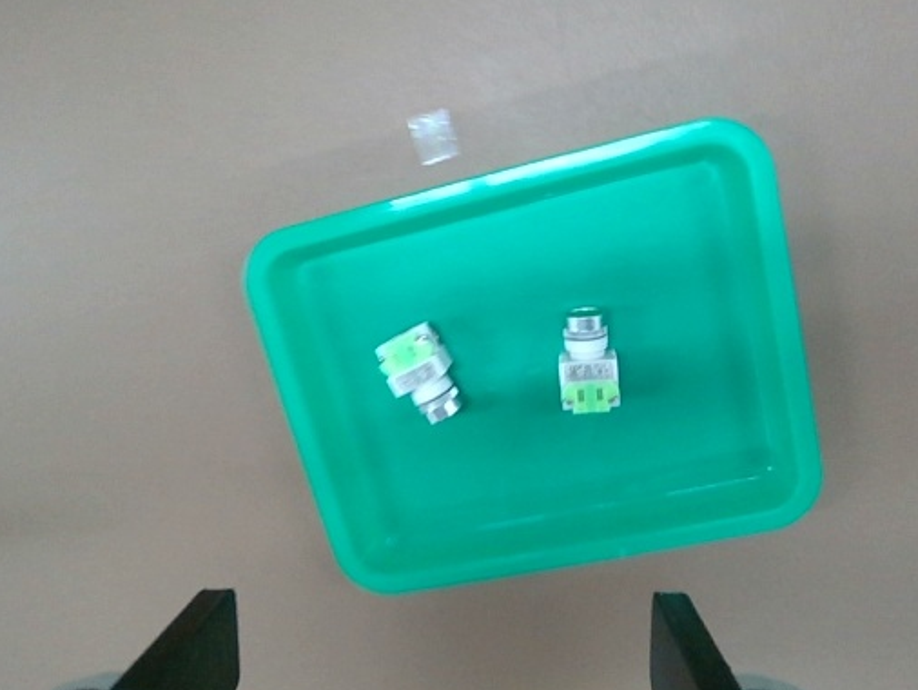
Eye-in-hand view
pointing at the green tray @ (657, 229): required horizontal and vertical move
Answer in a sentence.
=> In the wrist camera view, aligning the jaws with the green tray takes a move of 11.2 cm right and 10.7 cm up.
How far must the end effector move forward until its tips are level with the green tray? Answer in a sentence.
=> The remaining forward travel before the fingers are even with the green tray is 28.2 cm.
